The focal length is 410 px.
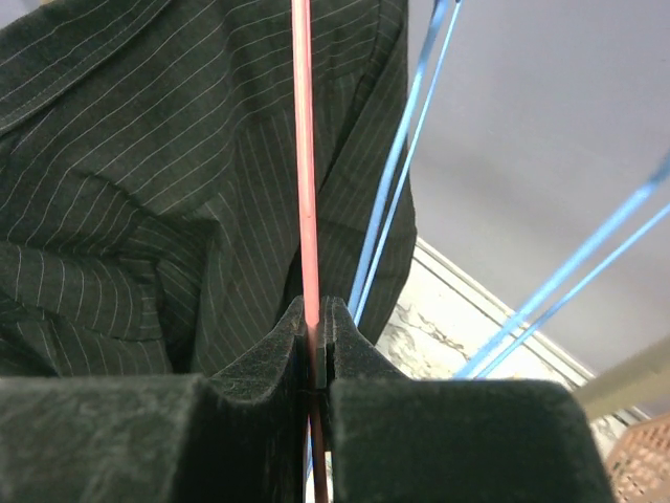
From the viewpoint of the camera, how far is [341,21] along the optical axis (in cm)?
31.7

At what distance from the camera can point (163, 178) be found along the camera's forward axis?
10.57 inches

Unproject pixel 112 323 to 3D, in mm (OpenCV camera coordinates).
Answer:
(-163, 51, 296)

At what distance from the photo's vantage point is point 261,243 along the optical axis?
40.2 centimetres

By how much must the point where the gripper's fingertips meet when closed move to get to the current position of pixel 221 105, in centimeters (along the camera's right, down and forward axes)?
(-6.7, -11.2, 11.2)

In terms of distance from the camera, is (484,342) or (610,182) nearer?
(610,182)

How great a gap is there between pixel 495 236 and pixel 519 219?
0.183 feet

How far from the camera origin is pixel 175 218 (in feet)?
0.95

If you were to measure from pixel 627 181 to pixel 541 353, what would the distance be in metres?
0.31

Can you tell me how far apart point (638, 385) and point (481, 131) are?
0.36 m

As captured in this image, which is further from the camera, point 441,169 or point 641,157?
point 441,169

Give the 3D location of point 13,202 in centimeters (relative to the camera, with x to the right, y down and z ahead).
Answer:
(-18.6, -2.9, 23.3)

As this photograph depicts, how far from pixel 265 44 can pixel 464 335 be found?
1.663ft

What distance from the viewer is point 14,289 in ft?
0.82

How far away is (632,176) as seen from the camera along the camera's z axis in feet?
1.29

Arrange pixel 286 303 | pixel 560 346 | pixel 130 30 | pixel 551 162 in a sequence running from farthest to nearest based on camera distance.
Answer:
pixel 560 346, pixel 286 303, pixel 551 162, pixel 130 30

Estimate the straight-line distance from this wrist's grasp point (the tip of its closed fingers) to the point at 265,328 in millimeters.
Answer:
327

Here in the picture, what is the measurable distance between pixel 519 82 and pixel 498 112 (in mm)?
44

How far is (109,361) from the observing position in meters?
0.33

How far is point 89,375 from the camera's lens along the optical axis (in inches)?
12.86

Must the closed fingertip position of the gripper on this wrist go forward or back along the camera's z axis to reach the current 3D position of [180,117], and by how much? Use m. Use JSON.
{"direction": "forward", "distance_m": 0.097}

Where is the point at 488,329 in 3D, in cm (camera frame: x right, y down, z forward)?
(23.3, 11.7, 63.2)

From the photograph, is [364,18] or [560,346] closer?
[364,18]

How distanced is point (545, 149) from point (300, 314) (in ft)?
1.38

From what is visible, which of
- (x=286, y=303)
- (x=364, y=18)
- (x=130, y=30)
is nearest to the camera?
(x=130, y=30)

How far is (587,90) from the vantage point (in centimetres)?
37.6

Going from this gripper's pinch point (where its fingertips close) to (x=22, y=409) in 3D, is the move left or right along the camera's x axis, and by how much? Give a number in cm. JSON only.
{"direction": "left", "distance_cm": 1.8}
